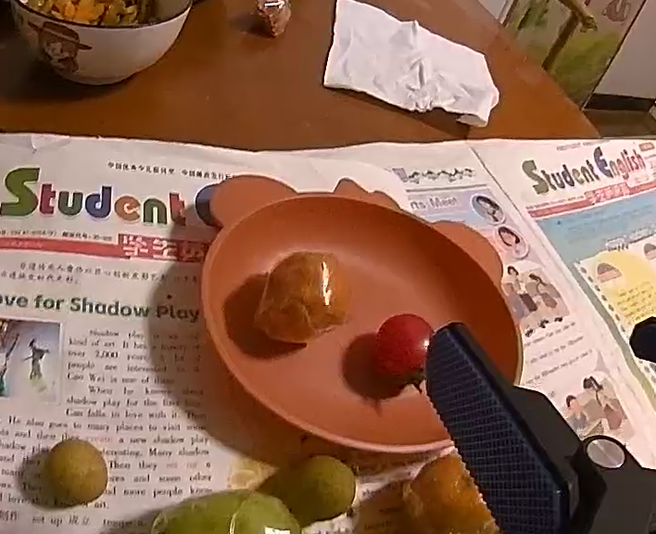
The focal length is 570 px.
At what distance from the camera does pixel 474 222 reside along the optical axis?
1.199 feet

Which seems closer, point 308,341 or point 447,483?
point 447,483

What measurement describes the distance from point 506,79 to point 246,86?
0.976 feet

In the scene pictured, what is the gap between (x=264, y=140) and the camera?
34.6 cm

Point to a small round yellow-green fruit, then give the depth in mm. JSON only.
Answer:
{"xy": [63, 471], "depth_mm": 168}

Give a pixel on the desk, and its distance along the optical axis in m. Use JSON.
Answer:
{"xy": [223, 86], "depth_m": 0.366}

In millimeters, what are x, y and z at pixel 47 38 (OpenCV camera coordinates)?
(-151, -124, 267)

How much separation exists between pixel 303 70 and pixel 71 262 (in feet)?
0.816

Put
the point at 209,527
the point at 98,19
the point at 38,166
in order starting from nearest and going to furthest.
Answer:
1. the point at 209,527
2. the point at 38,166
3. the point at 98,19

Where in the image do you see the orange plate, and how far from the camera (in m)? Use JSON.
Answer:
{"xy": [453, 263], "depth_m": 0.302}

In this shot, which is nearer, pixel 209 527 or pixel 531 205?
pixel 209 527

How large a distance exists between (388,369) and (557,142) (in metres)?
0.306

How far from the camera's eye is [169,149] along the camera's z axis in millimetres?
293

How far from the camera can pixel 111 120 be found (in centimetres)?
30.9

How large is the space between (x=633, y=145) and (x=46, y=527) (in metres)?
0.558

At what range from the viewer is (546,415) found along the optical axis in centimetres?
9.2

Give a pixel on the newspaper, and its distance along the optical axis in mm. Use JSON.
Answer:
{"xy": [46, 328], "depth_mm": 215}

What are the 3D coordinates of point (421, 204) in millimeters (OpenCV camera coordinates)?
(59, -38, 356)

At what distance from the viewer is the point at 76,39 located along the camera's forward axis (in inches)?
10.50

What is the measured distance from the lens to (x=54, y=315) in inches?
8.65

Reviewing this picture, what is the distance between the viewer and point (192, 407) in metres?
0.221
